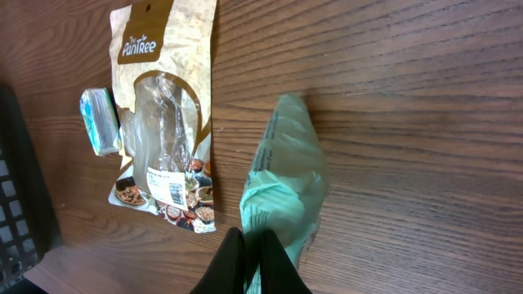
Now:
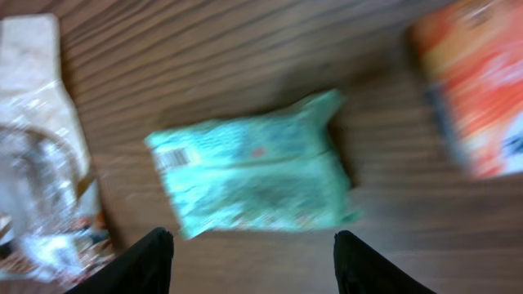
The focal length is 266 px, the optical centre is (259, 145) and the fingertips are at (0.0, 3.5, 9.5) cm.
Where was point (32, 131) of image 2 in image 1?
[176, 81]
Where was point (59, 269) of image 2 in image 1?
[166, 204]
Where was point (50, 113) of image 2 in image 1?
[193, 68]
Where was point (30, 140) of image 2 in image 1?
[173, 88]
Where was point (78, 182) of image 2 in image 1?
[199, 131]
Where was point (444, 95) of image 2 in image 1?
out of view
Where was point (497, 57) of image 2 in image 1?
out of view
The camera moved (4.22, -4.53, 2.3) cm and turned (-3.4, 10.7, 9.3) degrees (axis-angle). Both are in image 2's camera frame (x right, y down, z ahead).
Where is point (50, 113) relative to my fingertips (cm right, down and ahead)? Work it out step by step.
Same point in image 1: (193, 68)
Lens distortion: small
With the camera's turn undone = (193, 68) rotated by (3.4, -10.7, -9.3) degrees = (121, 61)
Parallax in x = 121 - 50 = 71 px
Pixels from centre = 121 - 259 = -138 px
Depth = (focal length × move right - pixels from centre × move ahead) / parallax = (266 × 4.22 - (-138) × 2.3) / 71 = (1122.52 - (-317.4)) / 71 = 1439.92 / 71 = 20.3 cm
Right of the camera ≈ -16.2 cm
Down from the camera ≈ -2.5 cm
From the fingertips = (right, down, depth) - fingertips = (-16.2, -2.5, 20.3) - (0.0, 3.5, 9.5) = (-16.2, -6.0, 10.8) cm
Between the fingers? no
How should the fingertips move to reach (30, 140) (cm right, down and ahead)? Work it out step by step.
Same point in image 1: (173, 88)
Lens distortion: small
With the camera's turn undone = (173, 88) rotated by (3.4, -10.7, -9.3) degrees = (102, 86)
Parallax in x = 102 - 30 = 72 px
Pixels from centre = 102 - 259 = -157 px
Depth = (focal length × move right - pixels from centre × move ahead) / parallax = (266 × 4.22 - (-157) × 2.3) / 72 = (1122.52 - (-361.1)) / 72 = 1483.62 / 72 = 20.6 cm
Right of the camera ≈ -18.0 cm
Down from the camera ≈ -0.4 cm
From the fingertips = (right, down, depth) - fingertips = (-18.0, -0.4, 20.6) - (0.0, 3.5, 9.5) = (-18.0, -3.9, 11.1) cm
Between the fingers? no
